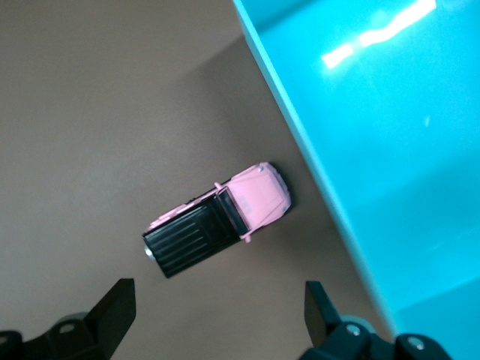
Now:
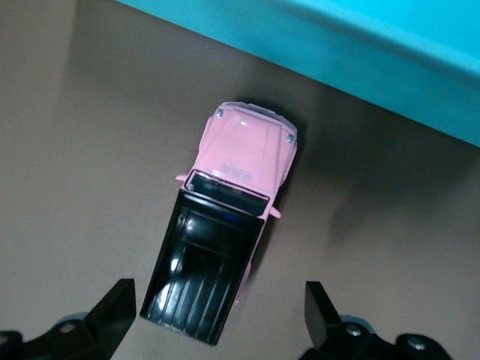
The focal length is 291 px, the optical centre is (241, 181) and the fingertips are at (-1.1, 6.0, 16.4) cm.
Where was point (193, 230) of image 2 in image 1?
[203, 215]
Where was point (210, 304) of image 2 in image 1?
[183, 257]
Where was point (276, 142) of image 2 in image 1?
[275, 206]
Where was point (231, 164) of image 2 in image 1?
[246, 198]
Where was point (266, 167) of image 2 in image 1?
[262, 213]
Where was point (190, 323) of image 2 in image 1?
[164, 259]
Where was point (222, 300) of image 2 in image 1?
[190, 260]
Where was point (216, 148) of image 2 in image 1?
[245, 184]
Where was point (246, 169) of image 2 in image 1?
[251, 206]
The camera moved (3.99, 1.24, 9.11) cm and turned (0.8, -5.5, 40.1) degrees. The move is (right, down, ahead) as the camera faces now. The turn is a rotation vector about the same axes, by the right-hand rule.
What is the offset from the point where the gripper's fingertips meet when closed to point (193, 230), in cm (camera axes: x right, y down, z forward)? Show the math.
Same point in image 1: (203, 215)
Lens distortion: small
With the camera's turn undone = (203, 215) rotated by (-0.8, 5.5, -40.1) degrees = (261, 226)
Parallax in x = 261 - 193 = 68 px
Pixels from centre = 261 - 241 = 20 px
Depth = (focal length * move right - pixels from centre * move ahead) / parallax = (291 * 3.99 - 20 * 9.11) / 68 = (1161.09 - 182.2) / 68 = 978.89 / 68 = 14.4 cm
Right of the camera = (x - centre x) * depth / focal length = (193 - 241) * 14.4 / 291 = -2.4 cm
Down from the camera = (y - centre y) * depth / focal length = (230 - 181) * 14.4 / 291 = 2.4 cm
Offset = (right, down, depth) - fingertips = (-2.4, 2.4, 14.4) - (-1.1, 6.0, 16.4) = (-1.3, -3.6, -2.0) cm
Would the fingertips close on that exact spot? no
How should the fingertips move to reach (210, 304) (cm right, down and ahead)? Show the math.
Same point in image 1: (183, 257)
Lens distortion: small
With the camera's turn undone = (183, 257) rotated by (-0.8, 5.5, -40.1) degrees = (273, 271)
Parallax in x = 273 - 210 = 63 px
Pixels from centre = 273 - 241 = 32 px
Depth = (focal length * move right - pixels from centre * move ahead) / parallax = (291 * 3.99 - 32 * 9.11) / 63 = (1161.09 - 291.52) / 63 = 869.57 / 63 = 13.8 cm
Right of the camera = (x - centre x) * depth / focal length = (210 - 241) * 13.8 / 291 = -1.5 cm
Down from the camera = (y - centre y) * depth / focal length = (304 - 181) * 13.8 / 291 = 5.8 cm
Offset = (right, down, depth) - fingertips = (-1.5, 5.8, 13.8) - (-1.1, 6.0, 16.4) = (-0.4, -0.2, -2.6) cm
Would the fingertips close on that exact spot? maybe
